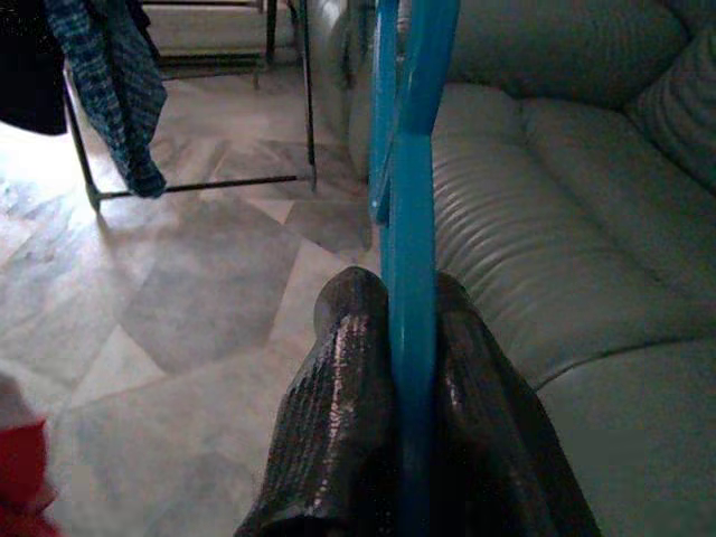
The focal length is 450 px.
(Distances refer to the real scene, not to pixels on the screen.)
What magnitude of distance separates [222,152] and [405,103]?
1.215 meters

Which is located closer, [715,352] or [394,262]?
[394,262]

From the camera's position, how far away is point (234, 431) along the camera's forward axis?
2.447 feet

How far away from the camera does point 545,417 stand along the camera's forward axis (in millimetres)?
61

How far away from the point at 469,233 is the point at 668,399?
0.280 m

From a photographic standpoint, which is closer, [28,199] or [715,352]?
[715,352]

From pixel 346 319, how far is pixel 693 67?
1.002 m

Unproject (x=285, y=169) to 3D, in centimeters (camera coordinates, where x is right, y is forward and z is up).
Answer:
(-19.1, 117.8, 26.6)

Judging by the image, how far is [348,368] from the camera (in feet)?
0.202

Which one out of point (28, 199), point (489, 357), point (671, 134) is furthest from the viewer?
point (28, 199)

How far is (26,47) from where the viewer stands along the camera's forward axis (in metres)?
0.457

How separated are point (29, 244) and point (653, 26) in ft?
4.223

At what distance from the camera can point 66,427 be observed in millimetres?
720

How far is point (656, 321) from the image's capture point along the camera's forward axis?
45.9 cm

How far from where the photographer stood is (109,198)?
1.023 m

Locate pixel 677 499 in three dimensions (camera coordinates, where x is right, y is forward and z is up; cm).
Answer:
(25.2, 35.8, -17.9)

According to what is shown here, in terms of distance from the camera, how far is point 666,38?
81.6cm

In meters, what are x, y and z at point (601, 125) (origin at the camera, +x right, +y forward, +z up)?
(0.426, 0.786, 0.257)

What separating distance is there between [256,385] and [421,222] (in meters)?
0.782

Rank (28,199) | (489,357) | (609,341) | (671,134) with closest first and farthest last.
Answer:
(489,357)
(609,341)
(671,134)
(28,199)

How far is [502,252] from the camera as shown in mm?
546

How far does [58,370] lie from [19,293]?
0.200 m
